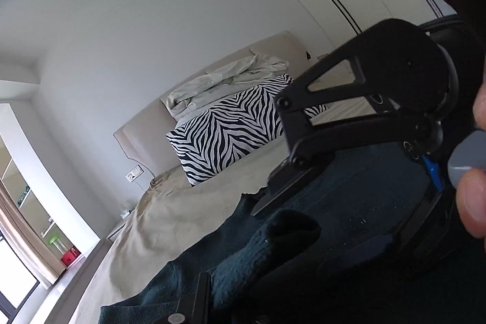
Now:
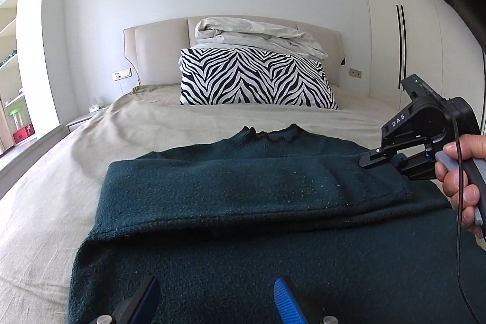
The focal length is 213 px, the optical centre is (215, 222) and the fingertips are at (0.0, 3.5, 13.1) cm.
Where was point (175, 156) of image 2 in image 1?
[188, 258]
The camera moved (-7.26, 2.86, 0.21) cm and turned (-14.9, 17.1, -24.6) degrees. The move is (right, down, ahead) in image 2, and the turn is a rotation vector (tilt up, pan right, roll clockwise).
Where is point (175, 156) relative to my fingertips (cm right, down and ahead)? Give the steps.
Match in image 1: (188, 258)
Lens distortion: small
Without the rotation = (188, 258) rotated by (14.9, -17.1, 24.6) degrees = (119, 174)
Shift in x = 119 - 175 = -56 px
Pixels from centre = 119 - 215 = -96 px
Depth = (focal length · move right - pixels from centre · move ahead) / shift = (213 · (-7.26) - (-96) · 0.21) / (-56) = (-1546.38 - (-20.16)) / (-56) = -1526.22 / (-56) = 27.3 cm
Right of the camera ≈ -5.3 cm
Down from the camera ≈ -8.9 cm
From the fingertips = (right, down, depth) - fingertips = (-5.3, -8.9, 27.3) - (0.0, 3.5, 13.1) = (-5.3, -12.4, 14.2) cm
Between the fingers? no
